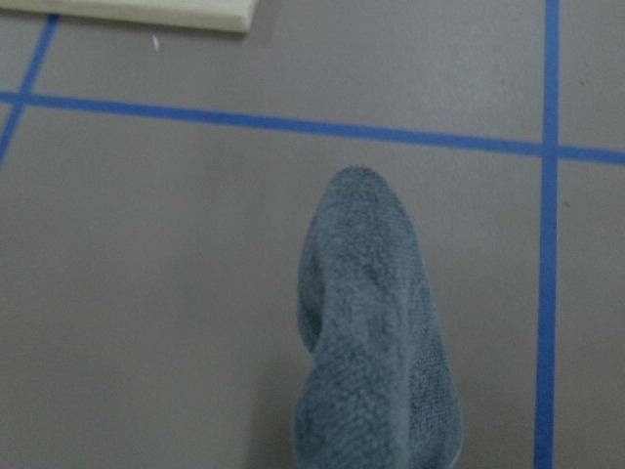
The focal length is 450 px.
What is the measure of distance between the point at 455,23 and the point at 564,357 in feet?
0.805

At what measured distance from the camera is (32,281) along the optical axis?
304mm

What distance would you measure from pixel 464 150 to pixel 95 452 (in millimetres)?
302

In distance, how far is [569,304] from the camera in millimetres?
274

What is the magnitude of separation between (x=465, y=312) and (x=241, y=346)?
0.140m

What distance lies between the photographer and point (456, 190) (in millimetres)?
300

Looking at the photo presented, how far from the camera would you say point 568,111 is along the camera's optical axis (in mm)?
311

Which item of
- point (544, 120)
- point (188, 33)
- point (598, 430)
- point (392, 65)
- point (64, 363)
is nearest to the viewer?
point (598, 430)

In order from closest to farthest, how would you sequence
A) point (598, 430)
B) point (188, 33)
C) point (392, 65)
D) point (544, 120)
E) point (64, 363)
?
1. point (598, 430)
2. point (64, 363)
3. point (544, 120)
4. point (392, 65)
5. point (188, 33)

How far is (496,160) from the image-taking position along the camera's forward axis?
304 millimetres

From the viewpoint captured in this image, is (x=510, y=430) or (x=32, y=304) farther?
(x=32, y=304)

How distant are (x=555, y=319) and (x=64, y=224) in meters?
0.327

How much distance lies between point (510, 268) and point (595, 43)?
7.22 inches

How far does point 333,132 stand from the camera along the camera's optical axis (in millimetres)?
320

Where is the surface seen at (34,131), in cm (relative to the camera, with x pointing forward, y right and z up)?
(33.9, -21.0, 7.6)

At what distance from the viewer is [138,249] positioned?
1.001 feet

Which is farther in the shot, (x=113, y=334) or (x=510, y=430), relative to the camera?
(x=113, y=334)

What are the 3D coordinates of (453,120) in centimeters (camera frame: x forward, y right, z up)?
(31.5, 9.8, 7.8)

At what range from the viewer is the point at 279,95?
332mm

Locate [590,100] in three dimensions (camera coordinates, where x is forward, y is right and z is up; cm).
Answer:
(31.2, 19.2, 9.2)

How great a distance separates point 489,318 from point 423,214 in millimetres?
76

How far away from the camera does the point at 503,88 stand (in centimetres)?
32.0
